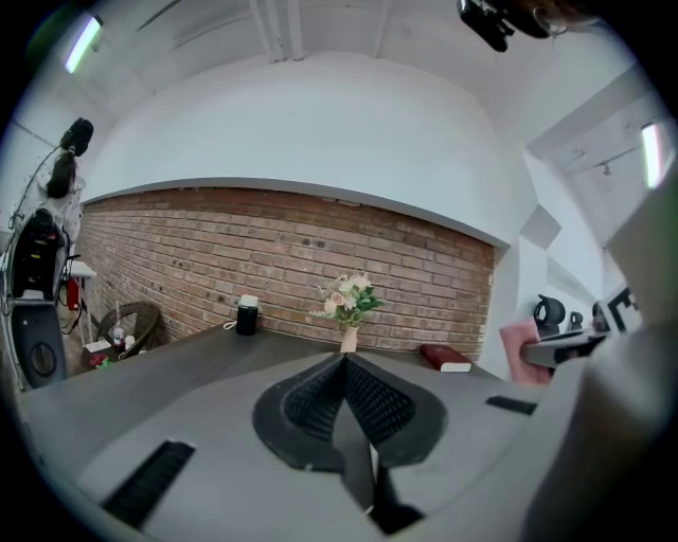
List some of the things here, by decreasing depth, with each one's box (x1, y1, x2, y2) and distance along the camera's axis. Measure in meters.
- black bottle: [235, 295, 258, 336], 0.577 m
- flower vase: [340, 326, 358, 353], 0.572 m
- dark red book: [420, 344, 471, 373], 0.544 m

